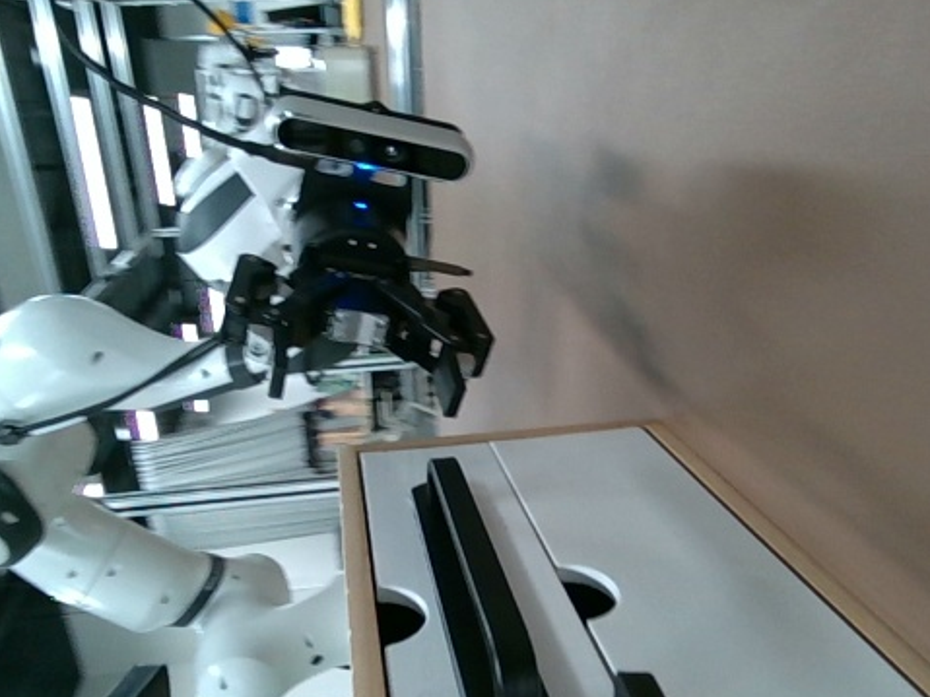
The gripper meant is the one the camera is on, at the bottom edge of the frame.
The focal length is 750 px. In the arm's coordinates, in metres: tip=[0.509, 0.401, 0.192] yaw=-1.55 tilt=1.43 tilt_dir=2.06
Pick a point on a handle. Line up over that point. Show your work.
Handle: at (482, 624)
Where the gripper would land: right of the picture
Offset right in the picture ≈ -0.063 m
Offset up in the picture ≈ -0.059 m
Picture right, in the arm's axes = (cos(yaw), sin(yaw)) = (cos(-1.55), sin(-1.55)) = (0.021, -1.000)
Picture up, in the arm's axes = (-sin(yaw), cos(yaw)) = (1.000, 0.021)
Move = offset right × picture right + offset up × picture up = -0.063 × (0.021, -1.000) + (-0.059) × (1.000, 0.021) = (-0.060, 0.062) m
New position = tip + move = (0.509, 0.401) + (-0.060, 0.062) = (0.449, 0.463) m
Length of the move = √((-0.060)² + 0.062²) = 0.086 m
Lined up before the move (within 0.02 m)? 0.086 ≥ 0.02, so no
